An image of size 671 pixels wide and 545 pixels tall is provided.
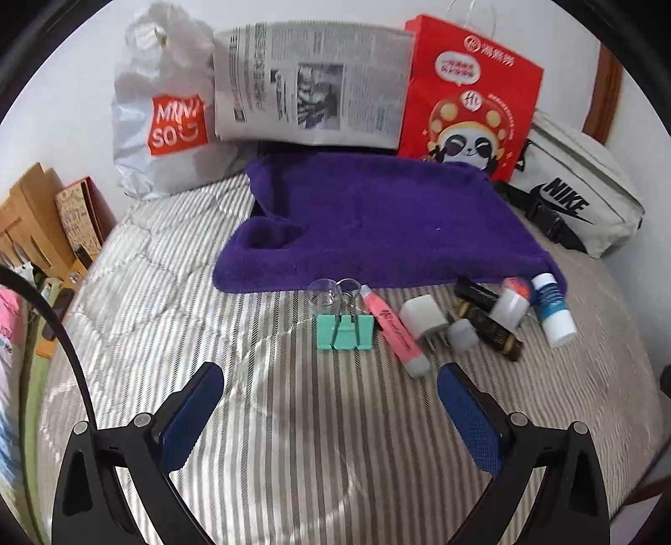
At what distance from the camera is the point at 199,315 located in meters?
0.201

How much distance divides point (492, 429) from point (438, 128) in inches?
15.36

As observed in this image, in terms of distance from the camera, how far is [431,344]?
189 mm

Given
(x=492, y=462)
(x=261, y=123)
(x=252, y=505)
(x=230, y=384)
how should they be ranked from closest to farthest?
(x=492, y=462)
(x=252, y=505)
(x=230, y=384)
(x=261, y=123)

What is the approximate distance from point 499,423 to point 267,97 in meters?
0.367

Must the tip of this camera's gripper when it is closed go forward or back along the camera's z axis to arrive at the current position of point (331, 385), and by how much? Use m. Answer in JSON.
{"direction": "forward", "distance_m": 0.040}

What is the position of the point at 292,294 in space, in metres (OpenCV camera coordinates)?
(-0.032, 0.004, 0.217)

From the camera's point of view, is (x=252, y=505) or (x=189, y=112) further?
(x=189, y=112)

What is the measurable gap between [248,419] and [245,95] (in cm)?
33.1

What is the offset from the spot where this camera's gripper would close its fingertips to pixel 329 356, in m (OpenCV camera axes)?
(0.000, 0.014, 0.054)

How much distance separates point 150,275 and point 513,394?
36.5 centimetres

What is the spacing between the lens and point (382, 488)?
125mm

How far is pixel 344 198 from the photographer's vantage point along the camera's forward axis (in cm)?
30.5

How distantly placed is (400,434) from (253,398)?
0.338 feet

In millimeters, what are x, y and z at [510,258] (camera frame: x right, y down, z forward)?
(180, -32, 211)

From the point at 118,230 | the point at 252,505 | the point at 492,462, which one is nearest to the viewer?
the point at 492,462

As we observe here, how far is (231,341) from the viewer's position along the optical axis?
187 millimetres

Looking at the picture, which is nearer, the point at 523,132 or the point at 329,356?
the point at 329,356

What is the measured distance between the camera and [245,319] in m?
0.200

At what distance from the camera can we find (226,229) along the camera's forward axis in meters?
0.270

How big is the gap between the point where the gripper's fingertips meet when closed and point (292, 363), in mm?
59

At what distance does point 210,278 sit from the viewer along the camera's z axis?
22.6 centimetres

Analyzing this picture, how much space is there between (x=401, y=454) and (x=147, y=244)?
0.338m

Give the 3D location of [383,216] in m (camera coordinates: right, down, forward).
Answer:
(0.061, -0.085, 0.285)

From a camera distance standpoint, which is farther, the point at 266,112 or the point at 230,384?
the point at 266,112

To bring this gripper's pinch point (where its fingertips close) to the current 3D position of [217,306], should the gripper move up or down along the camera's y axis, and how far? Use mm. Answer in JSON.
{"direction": "up", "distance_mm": 21}

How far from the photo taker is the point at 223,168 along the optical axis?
325 millimetres
